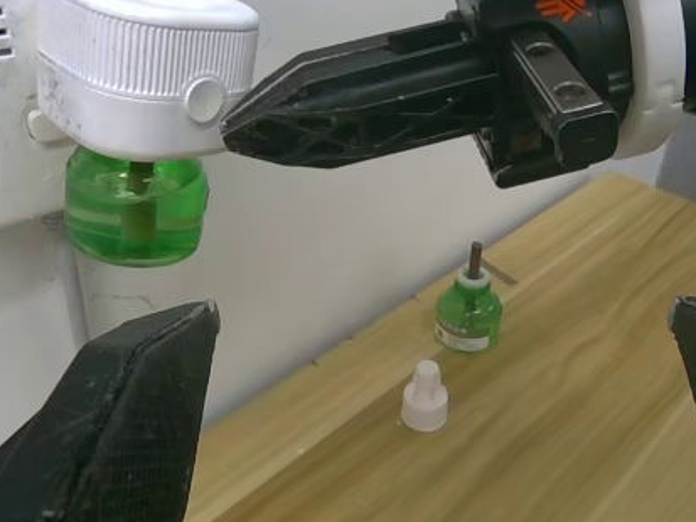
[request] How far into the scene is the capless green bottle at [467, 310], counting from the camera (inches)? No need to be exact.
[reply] It's roughly 18 in from the lens.
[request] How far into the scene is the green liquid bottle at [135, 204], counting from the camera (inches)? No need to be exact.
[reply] It's roughly 8 in from the lens.
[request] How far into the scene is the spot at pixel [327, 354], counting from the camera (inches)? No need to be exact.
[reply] It's roughly 19 in from the lens.
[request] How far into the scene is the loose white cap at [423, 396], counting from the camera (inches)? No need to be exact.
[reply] It's roughly 16 in from the lens.
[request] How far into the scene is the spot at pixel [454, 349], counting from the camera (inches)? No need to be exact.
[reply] It's roughly 19 in from the lens.
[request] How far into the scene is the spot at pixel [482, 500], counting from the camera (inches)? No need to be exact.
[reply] It's roughly 15 in from the lens.
